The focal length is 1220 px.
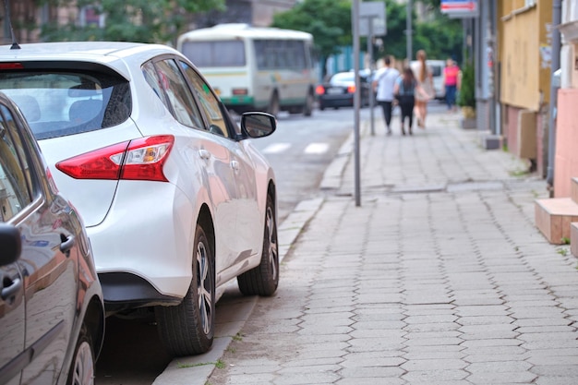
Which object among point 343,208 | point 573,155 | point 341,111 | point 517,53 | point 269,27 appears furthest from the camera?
point 269,27

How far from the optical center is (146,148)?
17.7ft

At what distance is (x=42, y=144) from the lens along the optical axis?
5305 millimetres

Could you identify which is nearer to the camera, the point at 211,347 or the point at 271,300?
the point at 211,347

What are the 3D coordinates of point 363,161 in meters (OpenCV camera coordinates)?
(1.21, -0.51, 19.94)

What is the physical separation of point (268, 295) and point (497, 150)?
13.4m

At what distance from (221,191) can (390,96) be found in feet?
70.1

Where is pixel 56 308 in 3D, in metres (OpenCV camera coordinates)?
(-0.73, 0.37, 3.85)

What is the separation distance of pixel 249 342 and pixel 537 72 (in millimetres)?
10363

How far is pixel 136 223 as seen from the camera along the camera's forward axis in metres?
5.28

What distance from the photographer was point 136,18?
38312 millimetres

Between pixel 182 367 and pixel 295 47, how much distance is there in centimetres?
3675

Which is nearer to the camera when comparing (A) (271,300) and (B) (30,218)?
(B) (30,218)

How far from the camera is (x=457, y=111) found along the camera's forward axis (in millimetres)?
41281

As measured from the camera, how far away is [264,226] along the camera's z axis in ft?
24.5

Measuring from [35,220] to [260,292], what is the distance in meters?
3.89

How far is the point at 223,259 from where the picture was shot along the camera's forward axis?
6.38 m

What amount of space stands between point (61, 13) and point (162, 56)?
109 feet

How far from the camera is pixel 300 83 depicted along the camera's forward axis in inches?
1629

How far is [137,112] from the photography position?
554 centimetres

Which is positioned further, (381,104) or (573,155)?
(381,104)

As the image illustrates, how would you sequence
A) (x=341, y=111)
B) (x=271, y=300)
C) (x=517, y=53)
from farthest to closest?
(x=341, y=111)
(x=517, y=53)
(x=271, y=300)

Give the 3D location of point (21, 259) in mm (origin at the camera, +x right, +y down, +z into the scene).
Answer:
(-769, 194, 3516)
